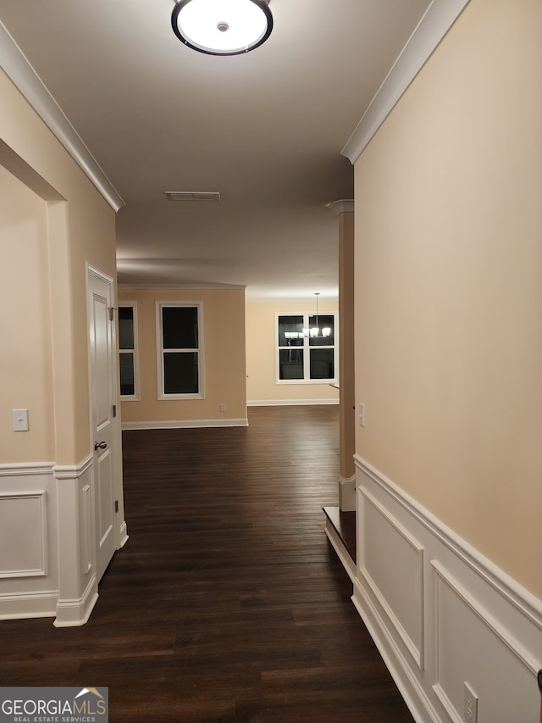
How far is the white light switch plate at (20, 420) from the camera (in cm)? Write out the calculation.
Opposite edges: (20, 409), (20, 432)
Real size ≈ 12.8 cm
Size in the image = 432 - 409 = 23 px
Focal length ≈ 440 px
Distance = focal length × real size / size in the image = 440 × 12.8 / 23 = 244.9 cm
